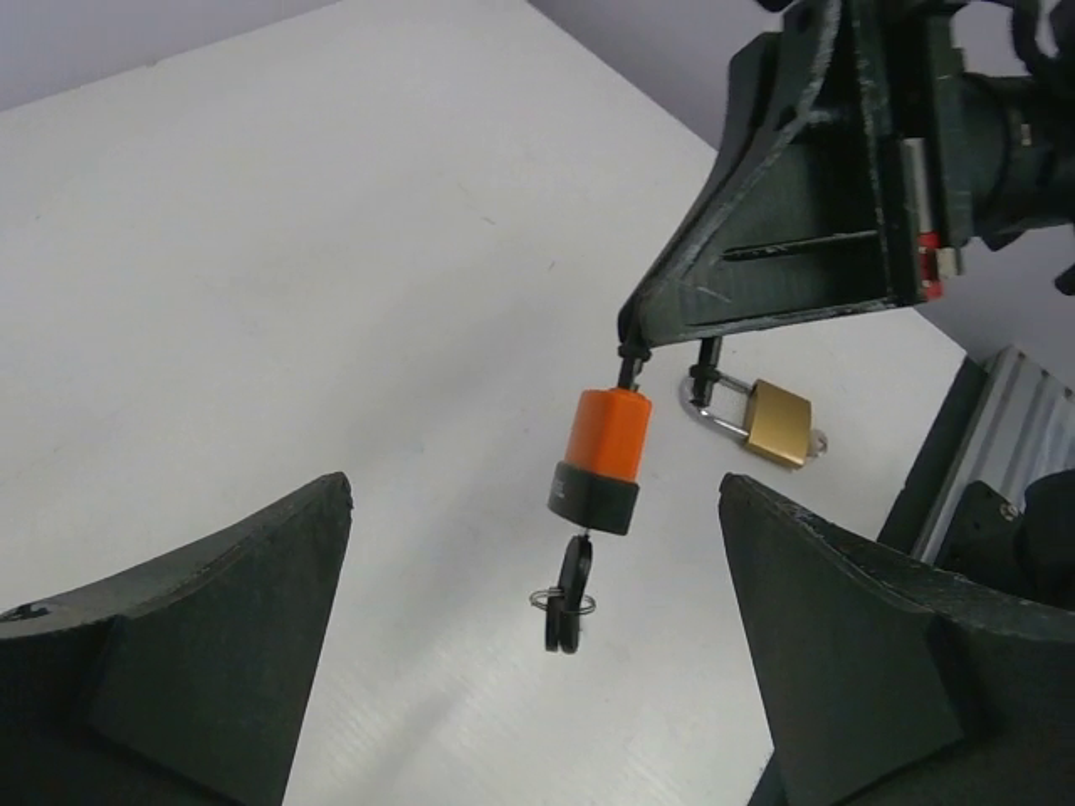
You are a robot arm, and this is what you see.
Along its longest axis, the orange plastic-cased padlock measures 4 cm.
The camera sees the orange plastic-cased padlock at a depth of 20 cm.
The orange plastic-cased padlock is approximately 2 cm in width.
